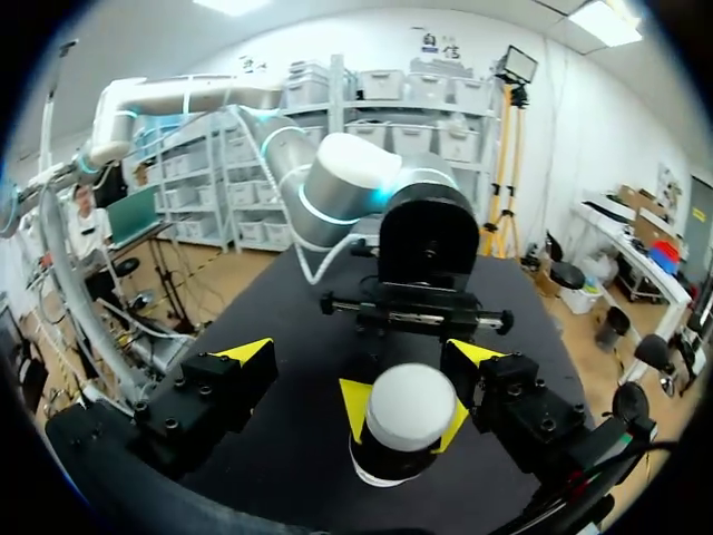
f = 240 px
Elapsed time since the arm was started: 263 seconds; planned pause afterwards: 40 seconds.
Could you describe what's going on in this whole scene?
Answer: This is a bright lab or workshop seen through a wide fisheye lens, with robot arms that have glowing blue rings. Over a dark tabletop, black grippers with yellow tips are at work, and one holds a white-topped container. Shelves full of pale storage bins line the back wall, and someone sits off to the left near an open laptop.
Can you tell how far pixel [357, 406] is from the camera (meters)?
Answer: ~0.111 m
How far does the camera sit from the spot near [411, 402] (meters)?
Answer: ~0.083 m
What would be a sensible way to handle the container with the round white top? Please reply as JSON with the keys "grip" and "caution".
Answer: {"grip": "hold it by its sides with gentle, even pressure", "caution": "keep it upright and avoid squeezing too hard"}
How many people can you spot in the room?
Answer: Just one person.
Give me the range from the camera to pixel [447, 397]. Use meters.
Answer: ~0.083 m
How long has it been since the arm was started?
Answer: It has been 263 seconds since the arm was started.
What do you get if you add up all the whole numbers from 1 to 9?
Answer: The whole numbers from 1 to 9 add up to 45.
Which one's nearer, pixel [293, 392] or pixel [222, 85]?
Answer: pixel [293, 392]
